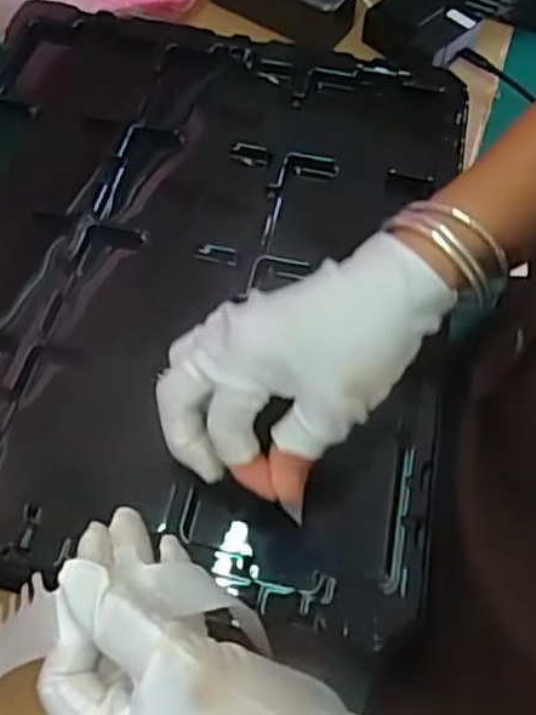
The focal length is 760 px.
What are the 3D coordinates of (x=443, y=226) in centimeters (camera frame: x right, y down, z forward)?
(8.3, -6.3, 35.2)

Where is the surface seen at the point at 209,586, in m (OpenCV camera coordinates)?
(-0.024, 0.092, 0.347)

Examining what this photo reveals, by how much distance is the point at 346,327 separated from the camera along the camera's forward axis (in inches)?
13.01

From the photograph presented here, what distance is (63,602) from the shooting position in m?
0.328

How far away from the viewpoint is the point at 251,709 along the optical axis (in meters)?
0.303

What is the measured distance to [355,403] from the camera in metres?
0.340

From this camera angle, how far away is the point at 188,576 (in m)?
0.347

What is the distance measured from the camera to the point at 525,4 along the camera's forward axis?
2.032 ft

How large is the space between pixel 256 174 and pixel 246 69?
97 millimetres

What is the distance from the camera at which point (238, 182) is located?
0.486 metres

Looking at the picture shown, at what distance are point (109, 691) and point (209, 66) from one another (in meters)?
0.386

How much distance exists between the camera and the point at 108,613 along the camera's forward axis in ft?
1.054

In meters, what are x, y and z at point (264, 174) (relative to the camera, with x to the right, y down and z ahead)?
(-0.002, -0.121, 0.487)

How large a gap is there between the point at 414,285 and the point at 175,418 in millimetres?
125

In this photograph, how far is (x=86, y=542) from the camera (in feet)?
1.161
